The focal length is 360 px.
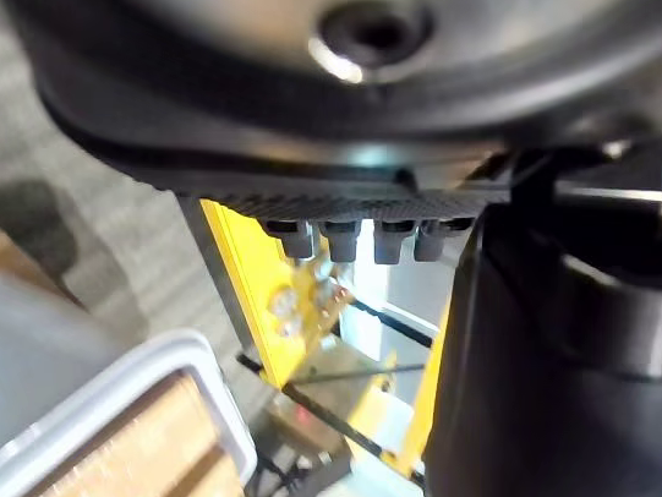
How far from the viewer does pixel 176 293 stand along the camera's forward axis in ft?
3.49

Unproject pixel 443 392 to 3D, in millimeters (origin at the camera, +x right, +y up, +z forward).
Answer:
(22, -28, 68)

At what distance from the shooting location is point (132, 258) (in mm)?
901

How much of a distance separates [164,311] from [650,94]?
114.2 cm

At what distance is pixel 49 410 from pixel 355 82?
381 millimetres

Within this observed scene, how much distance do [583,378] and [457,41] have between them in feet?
0.14

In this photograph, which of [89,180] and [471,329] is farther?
[89,180]

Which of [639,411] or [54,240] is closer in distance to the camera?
[639,411]

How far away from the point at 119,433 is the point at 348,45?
1.227ft

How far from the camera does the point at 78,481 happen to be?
11.73 inches

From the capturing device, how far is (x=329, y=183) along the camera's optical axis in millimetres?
63

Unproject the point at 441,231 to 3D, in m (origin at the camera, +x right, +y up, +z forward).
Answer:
(0.039, 0.006, 0.128)

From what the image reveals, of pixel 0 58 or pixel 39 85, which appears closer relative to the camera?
pixel 39 85

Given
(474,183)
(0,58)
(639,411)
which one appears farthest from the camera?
(0,58)

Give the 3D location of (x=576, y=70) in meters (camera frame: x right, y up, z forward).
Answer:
(0.029, 0.021, 0.043)

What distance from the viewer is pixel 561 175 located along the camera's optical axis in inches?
2.00

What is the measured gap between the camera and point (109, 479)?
319 millimetres

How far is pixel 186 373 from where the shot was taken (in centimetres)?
36.1

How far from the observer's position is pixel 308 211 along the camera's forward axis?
83mm

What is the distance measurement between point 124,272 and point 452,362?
97.2 cm

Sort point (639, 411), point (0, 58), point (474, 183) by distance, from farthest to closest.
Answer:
point (0, 58)
point (474, 183)
point (639, 411)

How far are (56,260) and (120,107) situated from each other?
87.1 cm

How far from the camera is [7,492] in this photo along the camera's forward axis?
0.874ft
